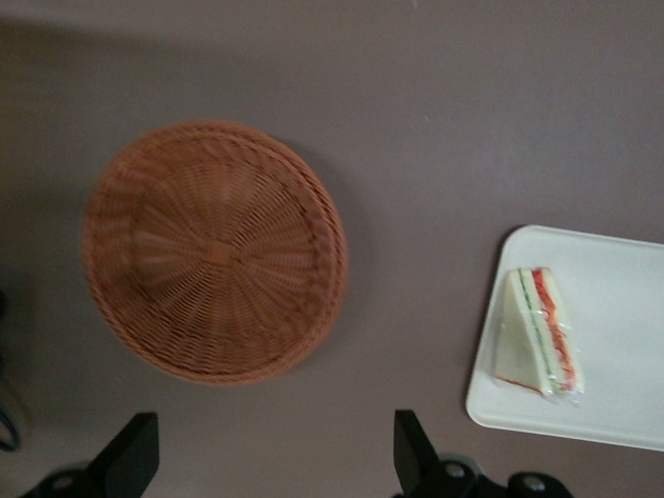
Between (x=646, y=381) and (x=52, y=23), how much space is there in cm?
81.2

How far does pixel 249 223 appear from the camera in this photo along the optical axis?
46.8 cm

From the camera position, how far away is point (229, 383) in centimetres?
45.4

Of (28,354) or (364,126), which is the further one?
(28,354)

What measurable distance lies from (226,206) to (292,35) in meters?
0.201

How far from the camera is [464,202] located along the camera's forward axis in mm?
471

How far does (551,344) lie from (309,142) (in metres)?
0.336

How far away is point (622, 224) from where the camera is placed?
0.472 meters

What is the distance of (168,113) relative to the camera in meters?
0.463

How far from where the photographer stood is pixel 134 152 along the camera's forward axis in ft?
1.397

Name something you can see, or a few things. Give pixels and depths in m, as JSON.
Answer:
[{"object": "tray", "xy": [617, 314], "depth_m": 0.489}]

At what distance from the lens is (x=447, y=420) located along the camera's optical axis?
20.46 inches

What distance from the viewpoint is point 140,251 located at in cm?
47.4

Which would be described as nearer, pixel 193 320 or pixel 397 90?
pixel 397 90

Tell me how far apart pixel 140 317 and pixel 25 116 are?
0.860ft

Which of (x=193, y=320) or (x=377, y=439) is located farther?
(x=377, y=439)

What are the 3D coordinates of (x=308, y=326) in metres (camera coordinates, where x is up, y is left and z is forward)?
(-0.087, 0.027, 0.458)

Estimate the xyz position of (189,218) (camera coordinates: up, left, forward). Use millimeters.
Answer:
(35, 164, 470)
